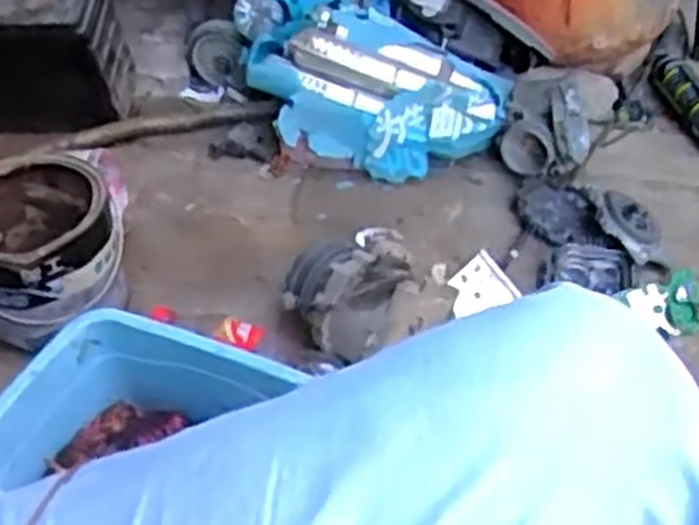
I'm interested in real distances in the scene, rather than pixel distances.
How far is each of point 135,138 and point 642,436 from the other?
3.245 ft

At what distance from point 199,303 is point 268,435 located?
2.097ft

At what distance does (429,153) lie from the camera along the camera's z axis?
1.130 m

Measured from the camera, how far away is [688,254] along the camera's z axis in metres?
1.022

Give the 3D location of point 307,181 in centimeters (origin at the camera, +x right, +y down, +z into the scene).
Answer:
(-5.3, -10.4, 116.3)

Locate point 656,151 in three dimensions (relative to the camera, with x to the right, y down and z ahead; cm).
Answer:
(41.0, -14.8, 117.4)

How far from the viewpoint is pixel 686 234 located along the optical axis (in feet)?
3.444

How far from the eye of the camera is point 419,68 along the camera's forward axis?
113.9 cm

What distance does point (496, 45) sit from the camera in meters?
1.185

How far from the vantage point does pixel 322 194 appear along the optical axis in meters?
1.149

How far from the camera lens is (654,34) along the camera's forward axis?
4.026 ft

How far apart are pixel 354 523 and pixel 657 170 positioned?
2.987 feet

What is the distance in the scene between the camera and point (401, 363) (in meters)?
0.379

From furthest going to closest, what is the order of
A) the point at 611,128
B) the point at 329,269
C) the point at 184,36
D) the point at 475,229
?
the point at 184,36 → the point at 611,128 → the point at 475,229 → the point at 329,269

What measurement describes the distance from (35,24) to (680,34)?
92.6cm

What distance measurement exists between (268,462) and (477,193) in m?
0.798

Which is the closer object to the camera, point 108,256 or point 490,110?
point 108,256

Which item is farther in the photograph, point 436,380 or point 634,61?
point 634,61

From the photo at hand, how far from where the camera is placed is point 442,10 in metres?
1.153

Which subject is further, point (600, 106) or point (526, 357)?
point (600, 106)

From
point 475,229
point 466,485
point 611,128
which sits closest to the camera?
point 466,485

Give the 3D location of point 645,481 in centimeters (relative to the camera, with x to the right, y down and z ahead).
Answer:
(12.1, 9.0, 36.2)

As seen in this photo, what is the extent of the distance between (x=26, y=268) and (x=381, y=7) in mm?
583
